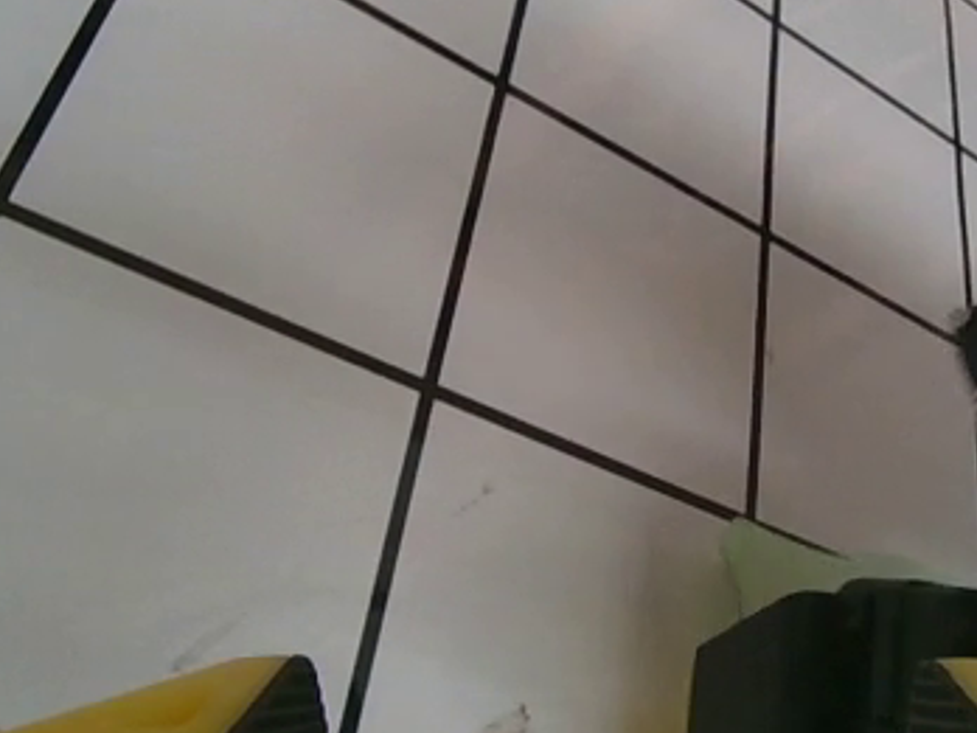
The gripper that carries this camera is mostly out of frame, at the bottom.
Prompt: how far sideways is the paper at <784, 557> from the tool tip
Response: 0.048 m right.

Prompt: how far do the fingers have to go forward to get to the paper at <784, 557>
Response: 0.174 m.

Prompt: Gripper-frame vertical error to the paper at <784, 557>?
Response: 0.126 m down.

